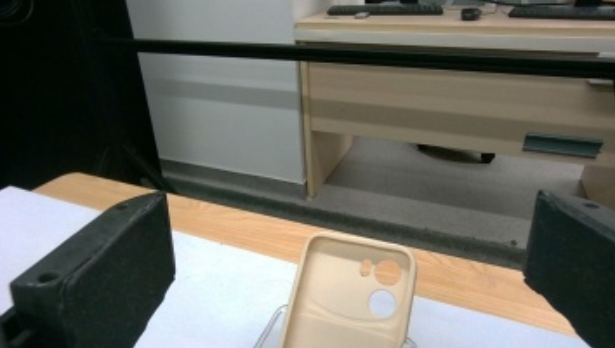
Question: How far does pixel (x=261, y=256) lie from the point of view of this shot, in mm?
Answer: 429 mm

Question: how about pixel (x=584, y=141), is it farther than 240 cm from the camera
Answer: no

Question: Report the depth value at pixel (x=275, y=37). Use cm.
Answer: 138.4 cm

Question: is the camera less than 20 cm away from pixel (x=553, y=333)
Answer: no

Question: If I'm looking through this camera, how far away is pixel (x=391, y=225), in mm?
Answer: 1516 mm

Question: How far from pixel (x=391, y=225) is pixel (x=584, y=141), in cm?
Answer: 70.8 cm

